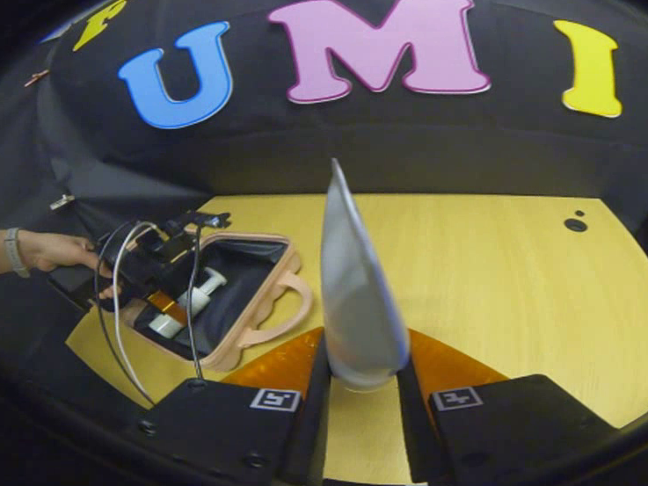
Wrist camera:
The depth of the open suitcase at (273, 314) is 0.40 meters.
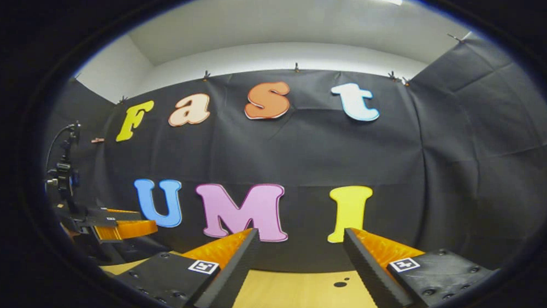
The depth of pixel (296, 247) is 0.53 meters.
